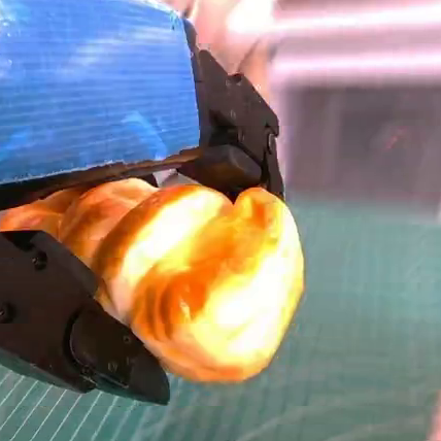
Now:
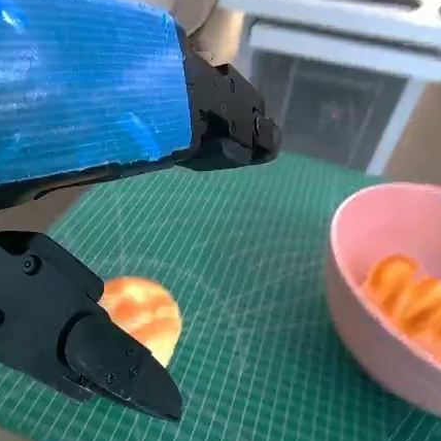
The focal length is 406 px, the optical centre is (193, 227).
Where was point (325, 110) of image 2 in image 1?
[376, 141]
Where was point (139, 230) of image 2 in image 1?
[36, 409]
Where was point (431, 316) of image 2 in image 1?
out of view
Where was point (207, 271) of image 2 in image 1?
out of view
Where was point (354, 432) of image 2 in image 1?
out of view
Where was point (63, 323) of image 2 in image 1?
on the gripper
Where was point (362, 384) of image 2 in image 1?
out of view
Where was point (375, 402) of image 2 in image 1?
out of view
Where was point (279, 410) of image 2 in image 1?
out of view
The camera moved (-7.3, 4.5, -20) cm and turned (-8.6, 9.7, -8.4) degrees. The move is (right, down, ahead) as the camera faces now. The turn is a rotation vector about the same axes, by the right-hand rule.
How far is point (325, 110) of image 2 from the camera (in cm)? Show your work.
Same point in image 1: (376, 141)
Lens distortion: small
With the camera's turn undone = (376, 141) rotated by (8.6, -9.7, 8.4) degrees = (318, 105)
Disparity in x = 318 - 325 = -7 px, too small to triangulate
Depth by eye ~ 142.2 cm
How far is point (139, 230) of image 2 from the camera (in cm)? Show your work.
Same point in image 1: (36, 409)
Lens distortion: small
With the camera's turn undone = (36, 409) rotated by (8.6, -9.7, 8.4) degrees = (-61, 322)
Disparity in x = -61 - 139 = -200 px
Pixels from centre = -61 - 193 = -254 px
Depth = (focal length * move right - pixels from centre * move ahead) / disparity = (406 * (-7.3) - (-254) * (-20)) / (-200) = (-2963.8 - 5080) / (-200) = -8043.8 / (-200) = 40.2 cm
